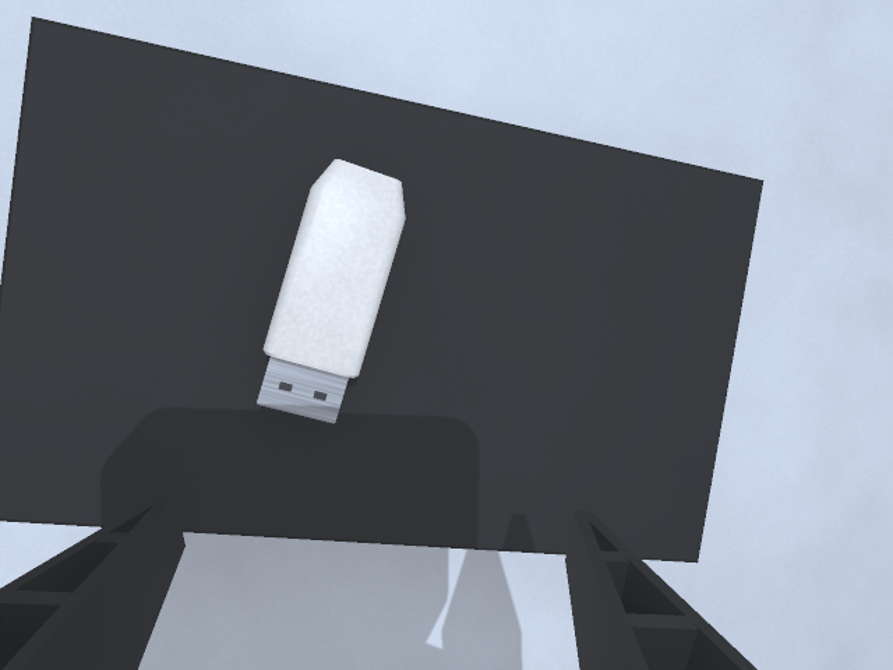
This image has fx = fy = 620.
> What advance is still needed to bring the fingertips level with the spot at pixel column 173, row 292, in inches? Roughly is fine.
about 1 inch
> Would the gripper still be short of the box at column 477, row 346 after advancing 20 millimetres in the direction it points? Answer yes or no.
yes
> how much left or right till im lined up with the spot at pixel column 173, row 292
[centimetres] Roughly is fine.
left: 4 centimetres
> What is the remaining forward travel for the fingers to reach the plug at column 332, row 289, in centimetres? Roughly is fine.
about 3 centimetres
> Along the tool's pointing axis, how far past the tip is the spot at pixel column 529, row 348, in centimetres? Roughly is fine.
about 4 centimetres
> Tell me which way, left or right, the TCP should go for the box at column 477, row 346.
right
